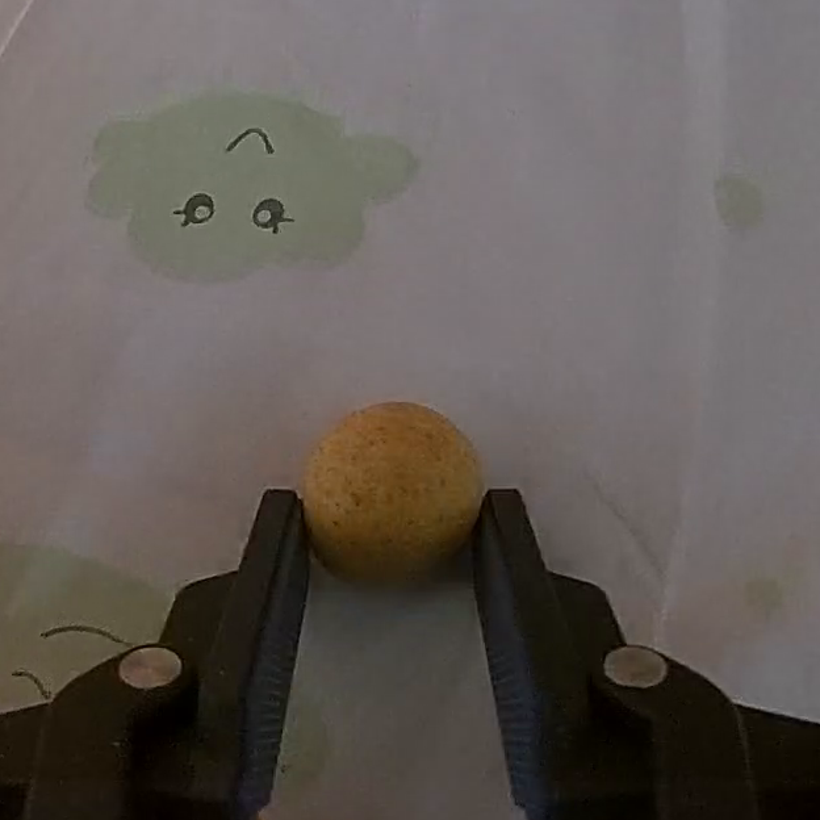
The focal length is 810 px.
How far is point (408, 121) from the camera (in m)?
0.156
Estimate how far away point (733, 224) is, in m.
0.140
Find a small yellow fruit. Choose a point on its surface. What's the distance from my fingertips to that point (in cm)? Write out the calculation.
Where the fingertips would meet: at (395, 521), depth ~ 12.9 cm
Small yellow fruit: at (394, 486), depth ~ 10.5 cm
Forward = object depth - fingertip depth = 10.5 - 12.9 = -2.4 cm
Right of the fingertips ~ 0.0 cm
Down from the fingertips ~ -1.2 cm
Distance = sqrt(forward**2 + right**2 + down**2) = sqrt((-2.4)**2 + 0.0**2 + (-1.2)**2) = 2.7 cm
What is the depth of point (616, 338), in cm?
13.3
